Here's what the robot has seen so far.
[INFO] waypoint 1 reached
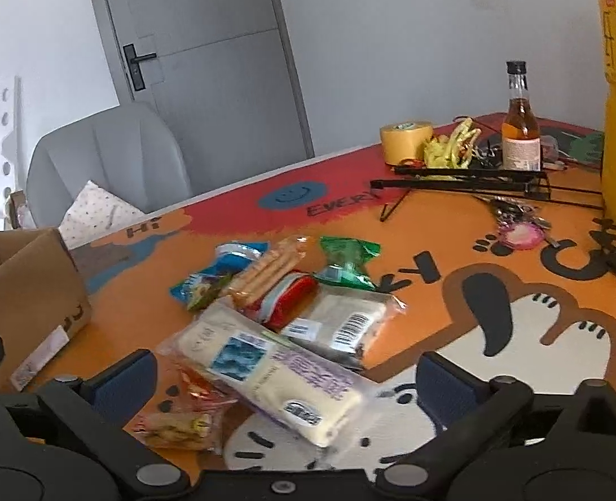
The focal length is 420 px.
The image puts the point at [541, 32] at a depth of 66.8 centimetres.
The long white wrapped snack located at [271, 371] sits 22.7 centimetres from the camera.
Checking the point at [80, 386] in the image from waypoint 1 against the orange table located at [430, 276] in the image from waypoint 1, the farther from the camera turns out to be the orange table located at [430, 276] in the image from waypoint 1.
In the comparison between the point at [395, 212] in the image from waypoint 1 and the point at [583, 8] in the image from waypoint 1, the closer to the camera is the point at [395, 212] in the image from waypoint 1.
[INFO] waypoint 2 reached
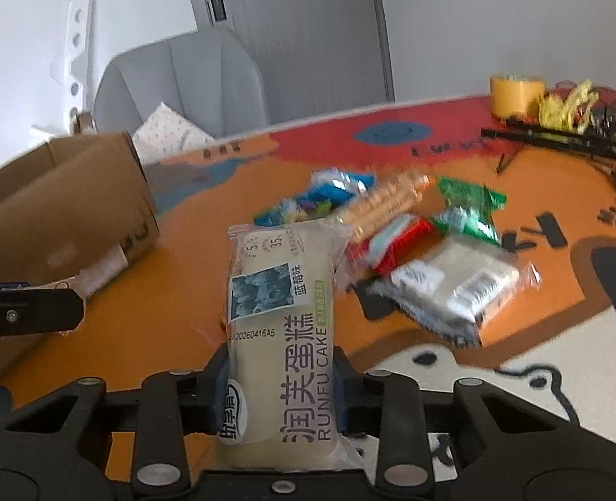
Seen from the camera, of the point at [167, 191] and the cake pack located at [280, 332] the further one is the point at [167, 191].
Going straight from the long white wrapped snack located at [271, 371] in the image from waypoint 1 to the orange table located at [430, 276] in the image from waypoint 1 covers 17.6 centimetres.
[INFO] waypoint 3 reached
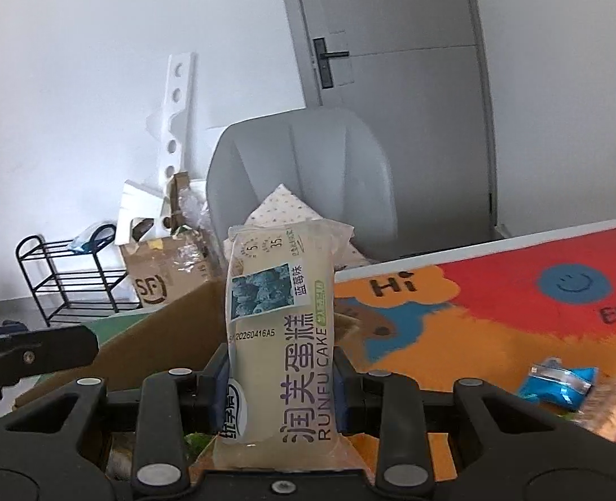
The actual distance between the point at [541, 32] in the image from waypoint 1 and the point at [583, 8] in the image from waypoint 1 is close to 12.6 centimetres.
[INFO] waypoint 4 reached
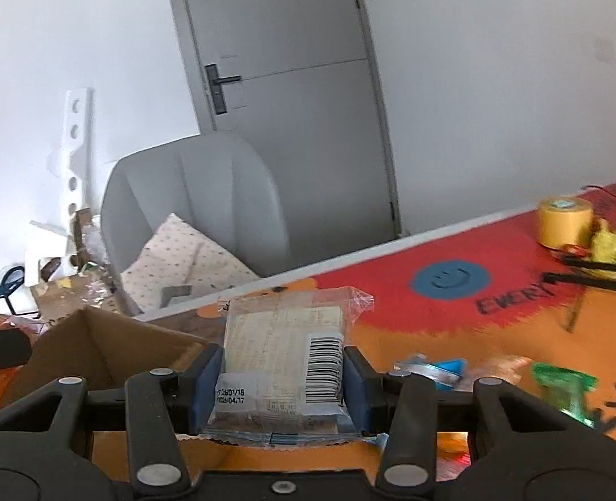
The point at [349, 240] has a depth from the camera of 220.4 centimetres.
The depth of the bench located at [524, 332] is 36.1 centimetres.
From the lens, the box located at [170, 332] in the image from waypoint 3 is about 32.9 centimetres away.
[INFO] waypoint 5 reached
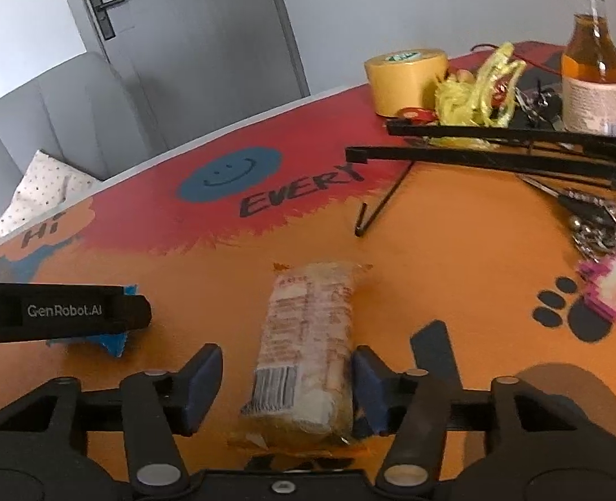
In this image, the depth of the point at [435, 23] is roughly 84.8 centimetres.
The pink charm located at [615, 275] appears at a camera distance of 16.2 centimetres.
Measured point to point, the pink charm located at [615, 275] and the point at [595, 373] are 5.6 centimetres apart.
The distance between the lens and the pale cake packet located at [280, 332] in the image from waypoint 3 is 12.9 centimetres.
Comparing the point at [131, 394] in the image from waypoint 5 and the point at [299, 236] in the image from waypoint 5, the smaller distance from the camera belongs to the point at [131, 394] in the image from waypoint 5.
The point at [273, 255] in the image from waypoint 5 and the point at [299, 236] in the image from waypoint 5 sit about 2.1 centimetres from each other.
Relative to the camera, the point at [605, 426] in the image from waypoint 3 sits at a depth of 21.3 centimetres.
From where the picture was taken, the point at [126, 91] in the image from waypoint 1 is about 176.9 centimetres away.
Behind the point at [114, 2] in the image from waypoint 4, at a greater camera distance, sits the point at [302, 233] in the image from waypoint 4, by 60.0 centimetres.
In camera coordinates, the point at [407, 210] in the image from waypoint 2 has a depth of 30.8 centimetres.
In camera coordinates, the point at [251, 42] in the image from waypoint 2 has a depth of 179.6 centimetres.
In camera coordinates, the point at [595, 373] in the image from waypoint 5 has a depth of 13.5 centimetres.
